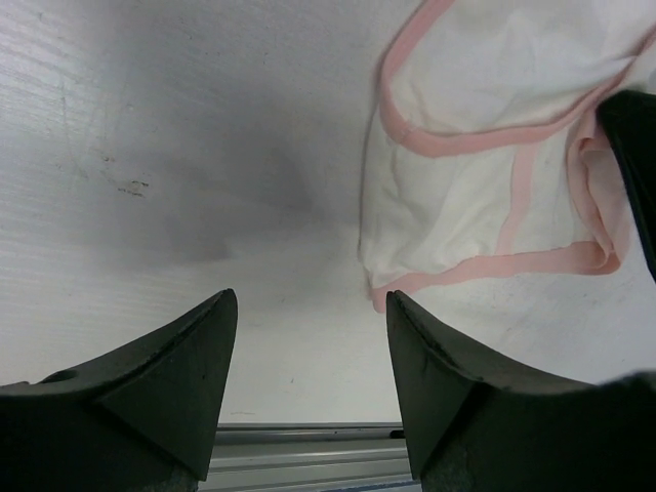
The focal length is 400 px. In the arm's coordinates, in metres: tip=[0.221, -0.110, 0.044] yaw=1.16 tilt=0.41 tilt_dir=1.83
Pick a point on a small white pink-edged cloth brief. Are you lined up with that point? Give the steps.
Small white pink-edged cloth brief: pixel (493, 179)
Going straight down, the gripper lands at: (292, 252)
Error right in the picture ≈ 0.095 m
Error up in the picture ≈ 0.021 m
Picture right, in the arm's axes = (cos(yaw), sin(yaw)) = (cos(1.16), sin(1.16)) = (0.399, 0.917)
Picture up, in the arm's axes = (-sin(yaw), cos(yaw)) = (-0.917, 0.399)
Move = error right × picture right + error up × picture up = 0.095 × (0.399, 0.917) + 0.021 × (-0.917, 0.399) = (0.019, 0.095) m
Target = tip + move = (0.221, -0.110) + (0.019, 0.095) = (0.240, -0.015) m
Length of the move = √(0.019² + 0.095²) = 0.097 m
Lined up (within 0.02 m)? 0.097 ≥ 0.02, so no
